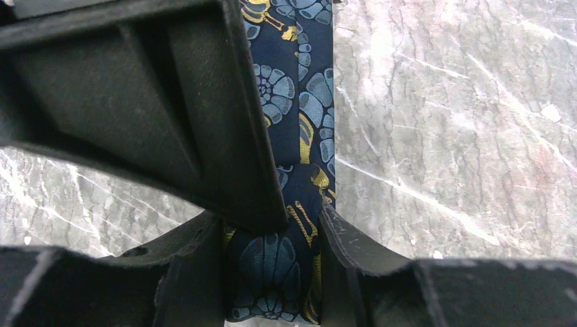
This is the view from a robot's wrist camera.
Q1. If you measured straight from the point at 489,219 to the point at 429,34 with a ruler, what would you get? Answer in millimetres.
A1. About 113 millimeters

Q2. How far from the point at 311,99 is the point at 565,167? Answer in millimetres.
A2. About 147 millimeters

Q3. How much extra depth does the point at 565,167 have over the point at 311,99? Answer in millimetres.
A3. About 26 millimeters

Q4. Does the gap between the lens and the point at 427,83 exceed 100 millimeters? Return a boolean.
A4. True

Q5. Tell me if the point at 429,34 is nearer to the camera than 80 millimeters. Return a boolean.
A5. False

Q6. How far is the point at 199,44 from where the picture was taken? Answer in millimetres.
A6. About 67 millimeters

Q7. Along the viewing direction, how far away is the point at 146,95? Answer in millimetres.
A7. About 72 millimeters

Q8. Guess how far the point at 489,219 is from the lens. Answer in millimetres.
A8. About 156 millimeters

